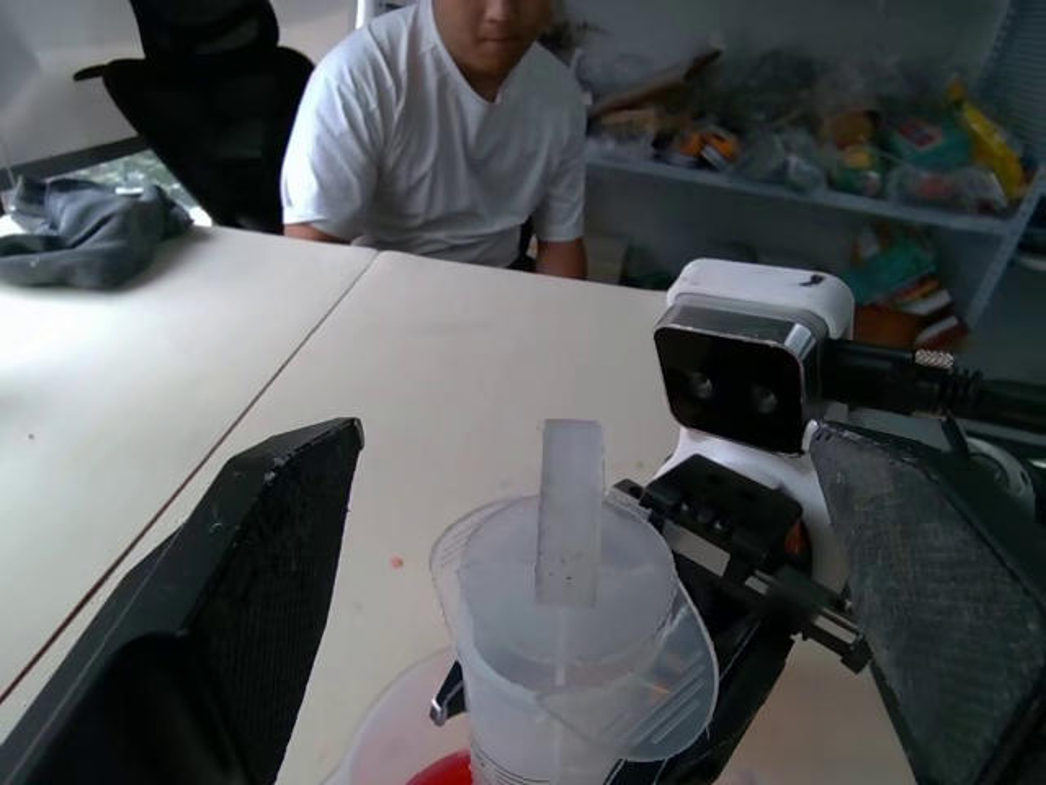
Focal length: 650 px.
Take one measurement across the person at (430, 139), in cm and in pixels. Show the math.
Physical size ≈ 46.4 cm
Edge pixels: (290, 139), (584, 139)
Size in the image = 584 − 290 = 294 px
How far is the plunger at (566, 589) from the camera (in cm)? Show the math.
Physical size ≈ 4.4 cm
Edge pixels: (561, 687), (576, 421)
Size in the image = √((576 − 561)² + (687 − 421)²) = 266 px
Distance = focal length × physical size / size in the image = 650 × 4.4 / 266 = 10.8 cm
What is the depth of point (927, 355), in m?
0.14
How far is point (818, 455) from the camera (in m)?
0.10
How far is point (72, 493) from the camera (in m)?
0.35
